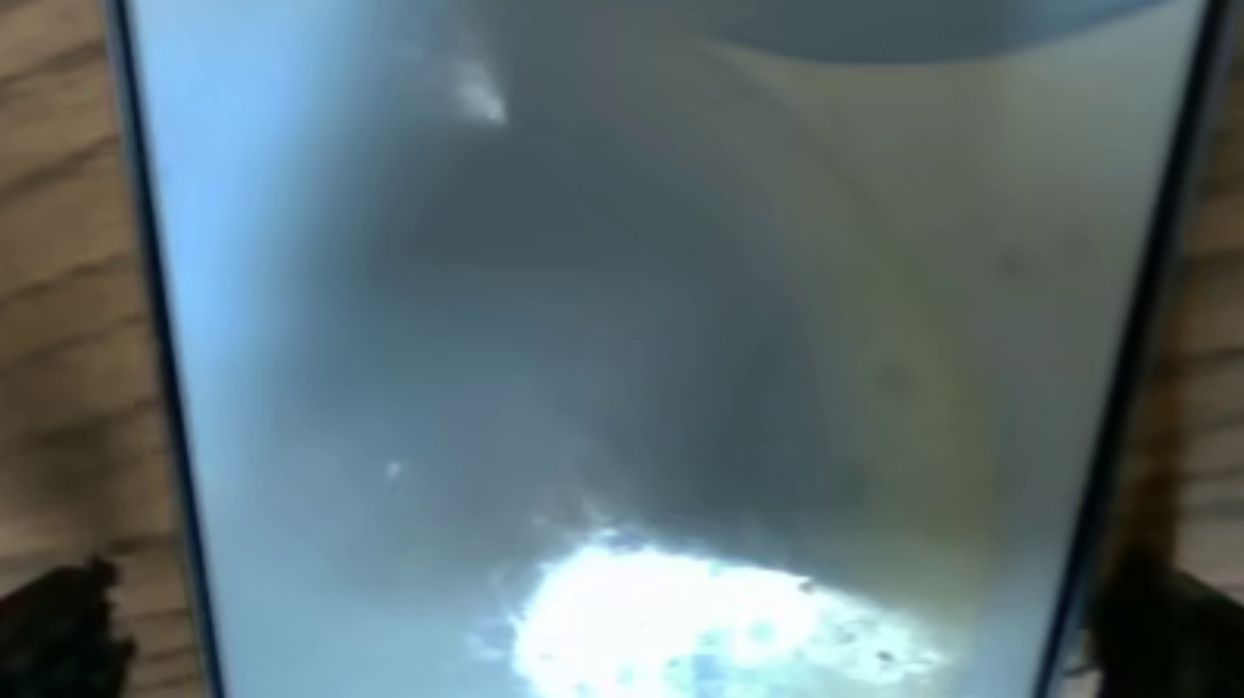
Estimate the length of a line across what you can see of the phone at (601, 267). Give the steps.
True size ≈ 8.1 cm
Opposite edges: (148, 267), (1167, 267)
Size in the image = 1167 - 148 = 1019 px
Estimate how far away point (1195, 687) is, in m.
0.08
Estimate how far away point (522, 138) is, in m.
0.07
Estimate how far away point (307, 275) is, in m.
0.08
